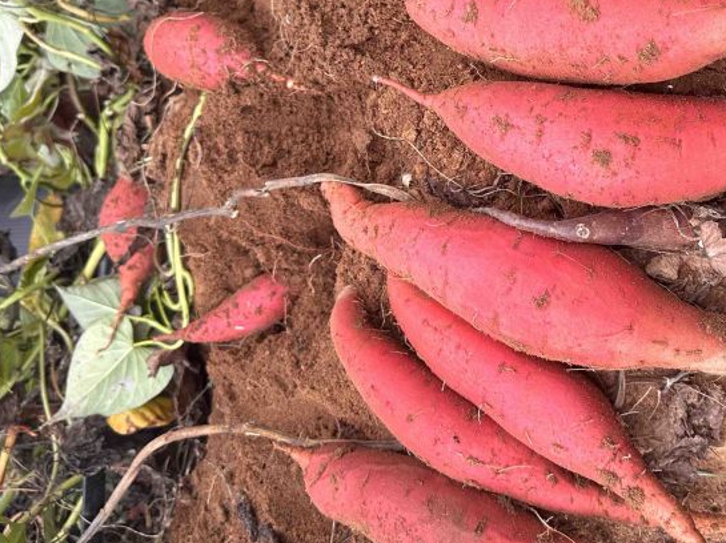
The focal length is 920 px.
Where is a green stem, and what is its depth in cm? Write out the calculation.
Position in the image: (175, 205)
Edges: (180, 322), (204, 93)
Size in pixels = √((204 − 180)² + (322 − 93)²) = 230 px
Actual size ≈ 13.2 cm
Depth = focal length × actual size / size in pixels = 920 × 13.2 / 230 = 52.8 cm
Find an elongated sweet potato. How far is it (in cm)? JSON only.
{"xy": [548, 292], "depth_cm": 38.1}
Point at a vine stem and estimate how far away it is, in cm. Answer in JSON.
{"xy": [133, 475], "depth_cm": 49.2}
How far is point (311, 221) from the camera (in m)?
0.485
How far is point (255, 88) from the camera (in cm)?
47.5
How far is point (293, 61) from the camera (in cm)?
45.9
